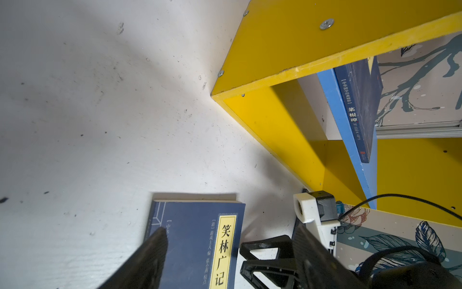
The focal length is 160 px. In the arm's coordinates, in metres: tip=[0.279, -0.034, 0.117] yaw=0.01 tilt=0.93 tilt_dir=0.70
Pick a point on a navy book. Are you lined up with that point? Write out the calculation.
Navy book: pixel (202, 225)
Going straight down, the gripper lands at: (155, 200)
Gap right in the picture ~ 0.055 m
Gap up in the picture ~ -0.037 m
Picture right, in the arm's axes = (cos(yaw), sin(yaw)) = (cos(0.01), sin(0.01)) = (1.000, 0.010)
Picture up, in the arm's axes = (-sin(yaw), cos(yaw)) = (-0.010, 1.000)
Move = gap right * picture right + gap up * picture up = 0.055 * (1.000, 0.010) + (-0.037) * (-0.010, 1.000) = (0.055, -0.036) m
Target = tip + move = (0.279, -0.034) + (0.055, -0.036) = (0.334, -0.070) m
Length of the move = sqrt(0.055**2 + (-0.036)**2) = 0.066 m
Lined up (within 0.02 m)? 0.066 >= 0.02, so no
